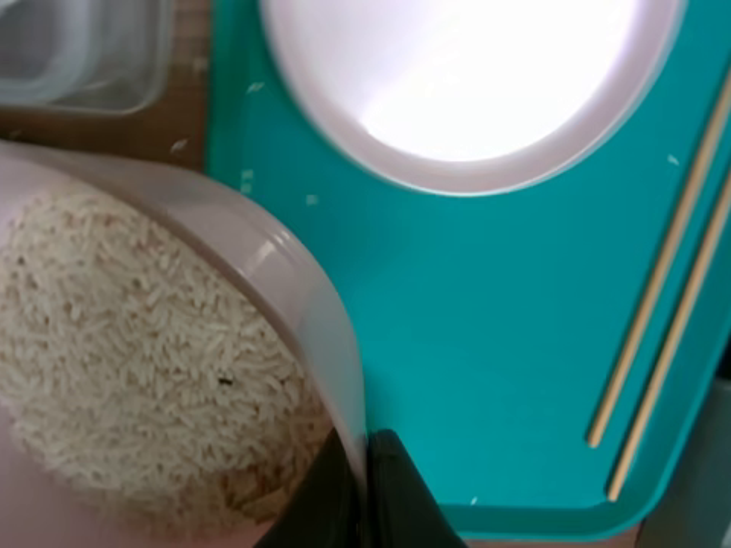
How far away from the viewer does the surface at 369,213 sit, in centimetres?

26.1

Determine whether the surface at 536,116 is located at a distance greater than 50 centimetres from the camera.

No

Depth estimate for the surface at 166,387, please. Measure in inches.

5.2

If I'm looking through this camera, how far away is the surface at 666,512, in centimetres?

33.3

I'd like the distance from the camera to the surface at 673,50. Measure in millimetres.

246

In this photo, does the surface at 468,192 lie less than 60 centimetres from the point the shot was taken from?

Yes

